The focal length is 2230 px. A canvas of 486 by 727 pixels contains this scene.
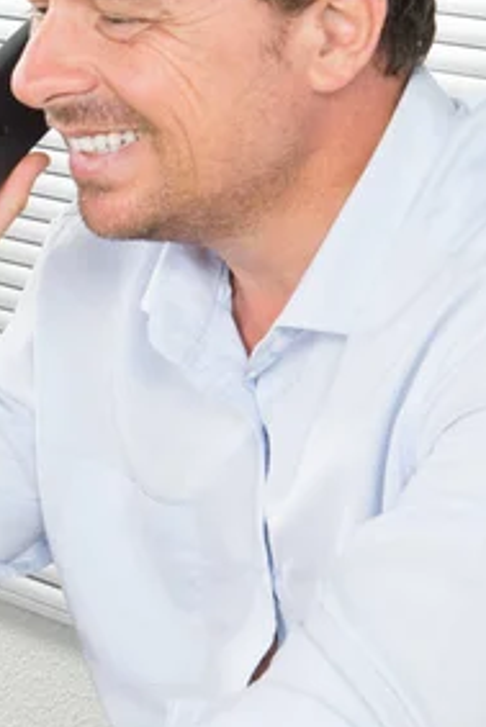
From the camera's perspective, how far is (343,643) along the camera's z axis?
3.89 feet

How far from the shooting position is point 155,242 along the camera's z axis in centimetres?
168

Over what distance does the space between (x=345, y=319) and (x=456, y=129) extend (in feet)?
0.61

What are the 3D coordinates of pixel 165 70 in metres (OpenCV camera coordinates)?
(-0.05, -0.20, 1.53)

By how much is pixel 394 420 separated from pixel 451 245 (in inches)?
4.9

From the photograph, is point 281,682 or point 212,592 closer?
point 281,682

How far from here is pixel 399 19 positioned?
5.32 ft

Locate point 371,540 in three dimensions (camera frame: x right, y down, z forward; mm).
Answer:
(72, 100, 1248)

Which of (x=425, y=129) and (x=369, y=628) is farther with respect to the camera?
(x=425, y=129)

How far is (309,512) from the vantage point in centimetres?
148

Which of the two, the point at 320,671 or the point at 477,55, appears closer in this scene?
the point at 320,671

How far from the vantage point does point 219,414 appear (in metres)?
1.57

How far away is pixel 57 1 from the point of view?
1.54 metres

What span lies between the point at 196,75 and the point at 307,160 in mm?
111

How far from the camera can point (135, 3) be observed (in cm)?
152

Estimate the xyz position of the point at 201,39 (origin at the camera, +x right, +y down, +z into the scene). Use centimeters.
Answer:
(-3, -22, 153)

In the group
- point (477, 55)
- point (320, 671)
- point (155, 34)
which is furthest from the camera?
point (477, 55)

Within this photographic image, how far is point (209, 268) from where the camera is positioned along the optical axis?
1648mm

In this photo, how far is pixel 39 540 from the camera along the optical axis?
5.75ft

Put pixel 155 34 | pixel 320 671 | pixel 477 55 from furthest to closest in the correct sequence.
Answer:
pixel 477 55, pixel 155 34, pixel 320 671

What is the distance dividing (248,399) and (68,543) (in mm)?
189

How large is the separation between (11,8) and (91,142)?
2321 millimetres

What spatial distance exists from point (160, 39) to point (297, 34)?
0.34 ft
